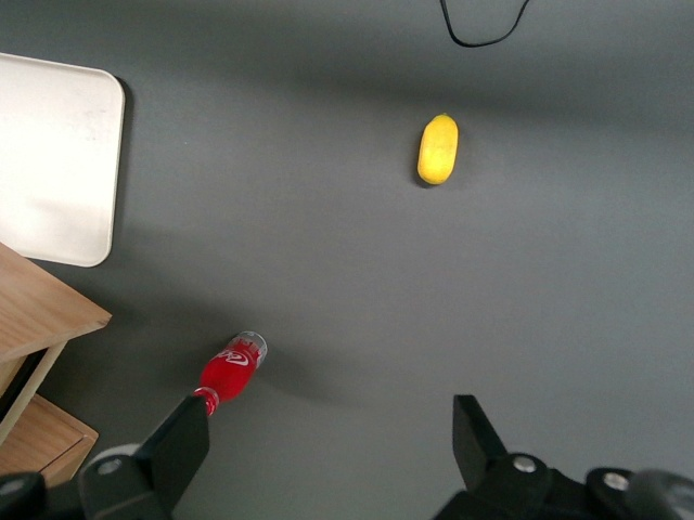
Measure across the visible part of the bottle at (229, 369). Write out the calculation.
Physical size ≈ 5.4 cm
Edges: (215, 355), (247, 386)
Size in pixels = √((247 - 215)² + (386 - 355)²) = 45 px
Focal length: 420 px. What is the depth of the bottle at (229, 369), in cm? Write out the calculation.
Depth = focal length × physical size / size in pixels = 420 × 5.4 / 45 = 50.4 cm
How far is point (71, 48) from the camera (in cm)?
55.8
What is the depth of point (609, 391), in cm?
60.9
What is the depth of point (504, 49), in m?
0.554
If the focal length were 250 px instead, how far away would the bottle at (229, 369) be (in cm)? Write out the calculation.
Depth = focal length × physical size / size in pixels = 250 × 5.4 / 45 = 30.0 cm
